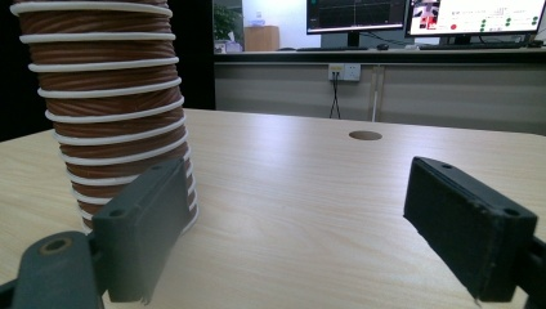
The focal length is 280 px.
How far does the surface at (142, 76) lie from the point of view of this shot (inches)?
6.6 inches

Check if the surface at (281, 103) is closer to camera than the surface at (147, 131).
No

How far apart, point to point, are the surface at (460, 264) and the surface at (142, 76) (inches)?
7.0 inches

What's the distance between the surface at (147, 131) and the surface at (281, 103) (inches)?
62.1 inches

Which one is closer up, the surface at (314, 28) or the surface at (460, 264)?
The surface at (460, 264)

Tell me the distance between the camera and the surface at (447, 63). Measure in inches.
51.9 inches

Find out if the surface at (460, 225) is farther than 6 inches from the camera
No

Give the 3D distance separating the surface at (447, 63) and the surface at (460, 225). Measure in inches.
60.4 inches

